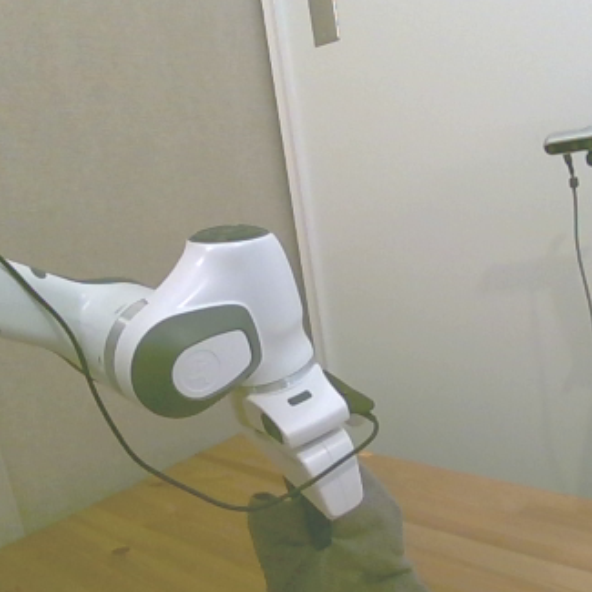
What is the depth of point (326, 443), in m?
0.621
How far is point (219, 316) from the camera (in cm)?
56.7
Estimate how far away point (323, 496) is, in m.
0.620
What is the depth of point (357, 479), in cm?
63.4
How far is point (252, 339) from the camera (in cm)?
58.6
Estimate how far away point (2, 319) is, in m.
0.569
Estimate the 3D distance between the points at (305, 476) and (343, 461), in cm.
4.7
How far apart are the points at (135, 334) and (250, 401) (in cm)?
12.7
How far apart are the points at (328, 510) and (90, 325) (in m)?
0.259
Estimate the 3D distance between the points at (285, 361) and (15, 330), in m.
0.220
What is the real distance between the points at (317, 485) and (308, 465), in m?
0.020
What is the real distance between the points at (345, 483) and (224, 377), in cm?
14.4
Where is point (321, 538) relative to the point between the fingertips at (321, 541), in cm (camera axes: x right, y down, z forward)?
0.1, -0.8, -1.7
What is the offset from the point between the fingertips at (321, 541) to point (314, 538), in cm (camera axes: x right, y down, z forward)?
-0.6, -1.0, -2.1
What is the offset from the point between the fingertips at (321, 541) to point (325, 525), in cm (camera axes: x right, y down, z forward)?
0.5, -2.3, -2.2
